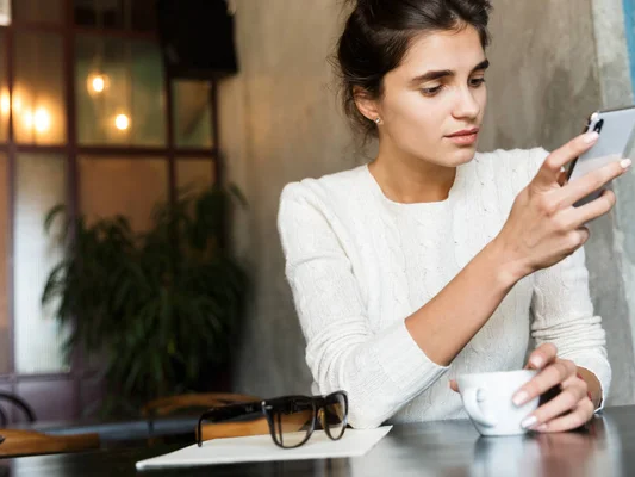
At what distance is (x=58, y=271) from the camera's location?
5356 mm

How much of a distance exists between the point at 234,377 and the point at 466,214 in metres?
4.52

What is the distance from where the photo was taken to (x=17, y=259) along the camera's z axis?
558 centimetres

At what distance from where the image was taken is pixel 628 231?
1.90 m

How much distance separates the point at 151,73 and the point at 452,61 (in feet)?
16.5

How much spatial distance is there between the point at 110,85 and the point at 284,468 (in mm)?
5671

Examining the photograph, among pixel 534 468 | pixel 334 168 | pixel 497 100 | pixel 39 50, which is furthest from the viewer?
pixel 39 50

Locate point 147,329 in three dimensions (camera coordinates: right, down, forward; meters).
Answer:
(-1.08, 0.58, 4.99)

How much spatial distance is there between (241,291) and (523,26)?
346 centimetres

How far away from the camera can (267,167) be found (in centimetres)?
520

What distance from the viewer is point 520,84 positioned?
233 cm

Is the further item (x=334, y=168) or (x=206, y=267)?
(x=206, y=267)

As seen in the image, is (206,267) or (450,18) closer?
(450,18)

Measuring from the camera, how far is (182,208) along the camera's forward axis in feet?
18.1

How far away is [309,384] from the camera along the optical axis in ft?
14.3

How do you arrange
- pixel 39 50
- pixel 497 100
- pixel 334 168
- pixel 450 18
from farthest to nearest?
pixel 39 50
pixel 334 168
pixel 497 100
pixel 450 18

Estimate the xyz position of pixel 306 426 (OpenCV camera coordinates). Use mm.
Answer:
(-12, 208, 866)

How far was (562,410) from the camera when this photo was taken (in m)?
0.88

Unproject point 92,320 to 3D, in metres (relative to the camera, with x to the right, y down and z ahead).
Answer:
(-1.50, 0.55, 5.25)

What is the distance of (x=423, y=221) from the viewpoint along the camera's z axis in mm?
1600

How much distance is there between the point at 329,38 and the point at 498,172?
2.61 metres

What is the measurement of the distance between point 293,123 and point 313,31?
1.94 ft

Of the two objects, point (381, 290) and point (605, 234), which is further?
point (605, 234)
